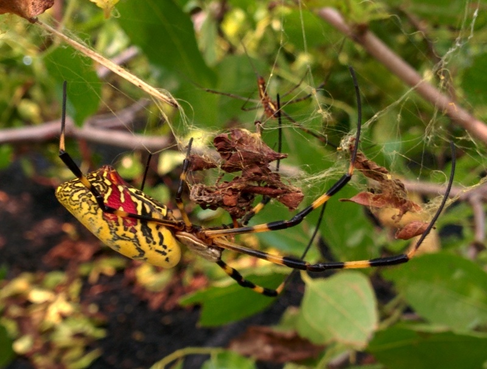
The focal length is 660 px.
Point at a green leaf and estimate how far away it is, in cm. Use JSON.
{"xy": [232, 300], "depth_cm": 14.9}
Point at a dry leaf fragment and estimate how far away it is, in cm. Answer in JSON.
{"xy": [249, 179], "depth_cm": 10.2}
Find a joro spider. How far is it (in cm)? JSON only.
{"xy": [165, 233], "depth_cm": 12.0}
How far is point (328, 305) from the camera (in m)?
0.148
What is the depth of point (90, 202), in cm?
11.2
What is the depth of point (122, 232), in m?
0.113
